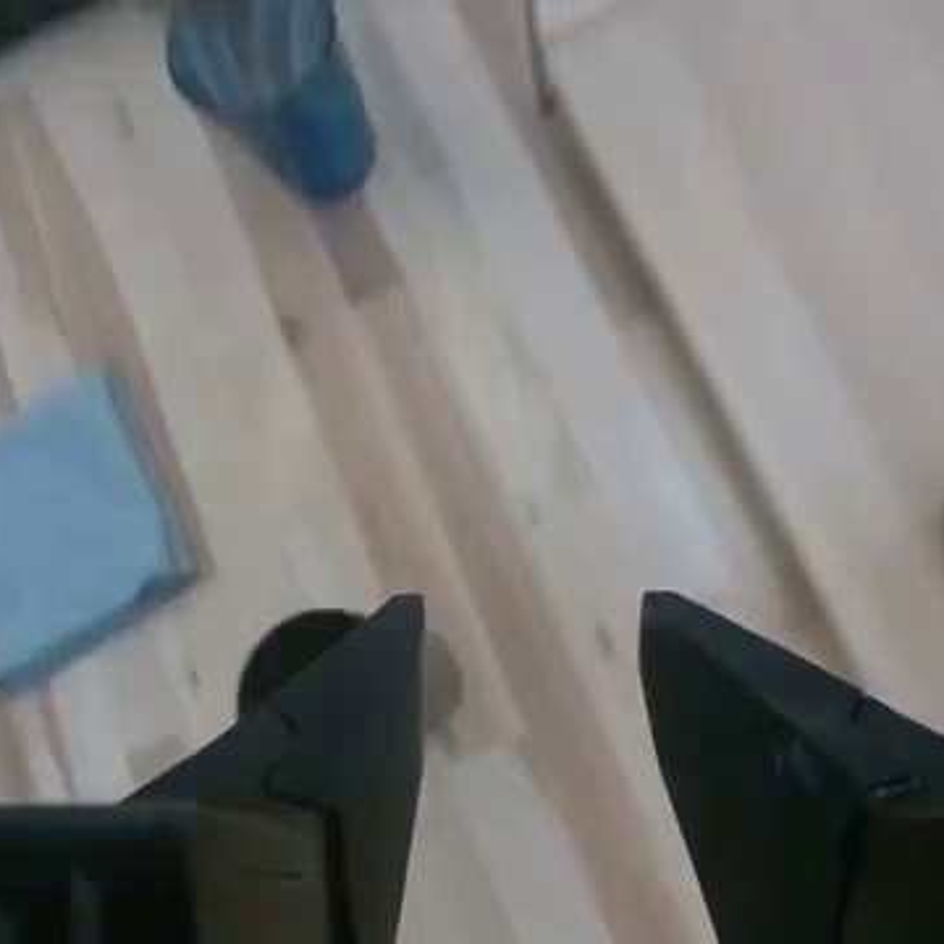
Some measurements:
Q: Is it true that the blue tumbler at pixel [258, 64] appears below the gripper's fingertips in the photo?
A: No.
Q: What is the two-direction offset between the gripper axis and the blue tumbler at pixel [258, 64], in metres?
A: It's 0.107 m left and 0.100 m up in the gripper's frame.
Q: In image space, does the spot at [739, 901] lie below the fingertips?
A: Yes.
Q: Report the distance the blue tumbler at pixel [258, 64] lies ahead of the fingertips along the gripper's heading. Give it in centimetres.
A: 37.3 cm more.
